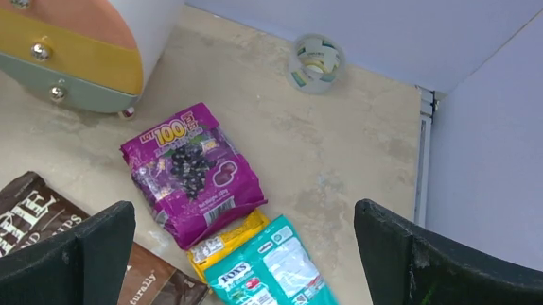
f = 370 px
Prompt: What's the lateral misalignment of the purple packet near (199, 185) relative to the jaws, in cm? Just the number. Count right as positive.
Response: -5.9

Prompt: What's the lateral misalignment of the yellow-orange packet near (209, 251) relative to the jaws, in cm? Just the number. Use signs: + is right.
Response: -4.6

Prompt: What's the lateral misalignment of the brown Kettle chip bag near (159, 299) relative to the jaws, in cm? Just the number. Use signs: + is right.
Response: -9.7

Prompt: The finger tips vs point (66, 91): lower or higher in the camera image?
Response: lower

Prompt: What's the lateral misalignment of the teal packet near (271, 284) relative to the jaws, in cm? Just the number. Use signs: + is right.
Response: +3.2

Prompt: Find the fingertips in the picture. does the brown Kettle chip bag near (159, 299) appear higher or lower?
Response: lower

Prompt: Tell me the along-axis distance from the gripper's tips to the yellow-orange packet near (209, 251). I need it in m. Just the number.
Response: 0.130

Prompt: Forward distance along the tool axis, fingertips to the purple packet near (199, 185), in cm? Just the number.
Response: 19.7

